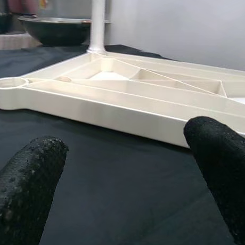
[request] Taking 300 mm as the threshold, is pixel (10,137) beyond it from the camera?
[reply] No
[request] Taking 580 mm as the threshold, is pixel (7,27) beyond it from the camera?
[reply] Yes
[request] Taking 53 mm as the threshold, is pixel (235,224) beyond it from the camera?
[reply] Yes
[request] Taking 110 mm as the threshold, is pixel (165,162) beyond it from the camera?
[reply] Yes
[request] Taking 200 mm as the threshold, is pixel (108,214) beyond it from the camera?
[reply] No
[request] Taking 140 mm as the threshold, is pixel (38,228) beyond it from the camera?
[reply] No
